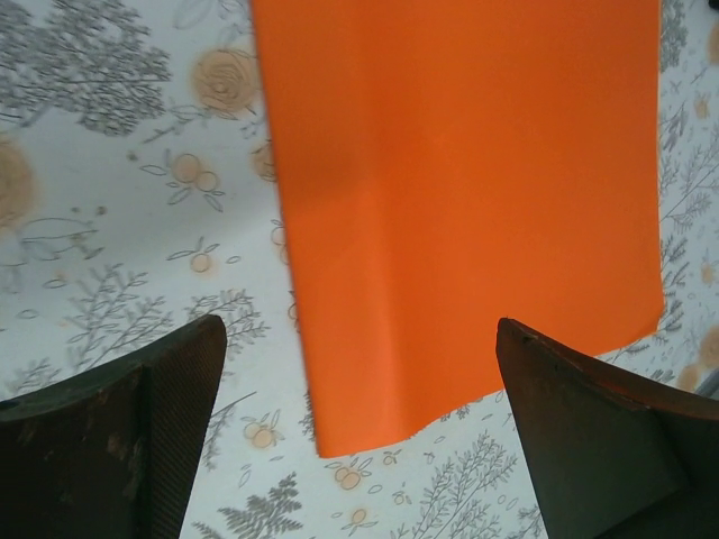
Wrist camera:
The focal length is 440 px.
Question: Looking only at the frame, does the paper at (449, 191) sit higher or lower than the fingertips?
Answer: higher

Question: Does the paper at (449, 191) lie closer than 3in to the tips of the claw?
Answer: no

